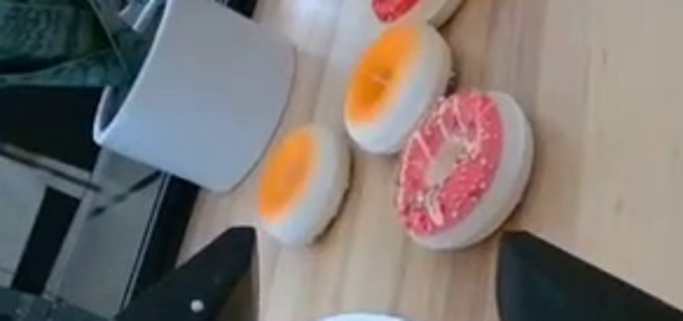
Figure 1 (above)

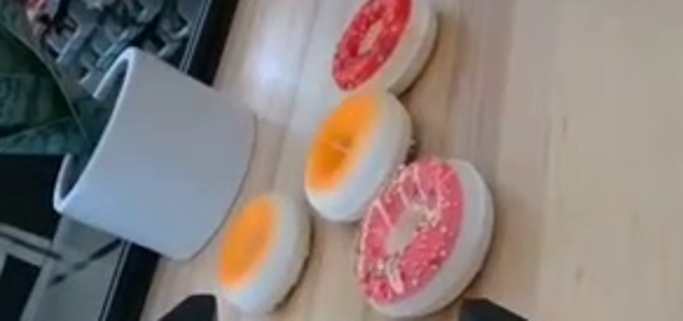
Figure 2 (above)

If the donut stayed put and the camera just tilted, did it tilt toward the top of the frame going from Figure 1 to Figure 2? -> yes
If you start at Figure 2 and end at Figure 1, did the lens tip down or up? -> down
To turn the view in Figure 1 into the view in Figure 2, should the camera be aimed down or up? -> up
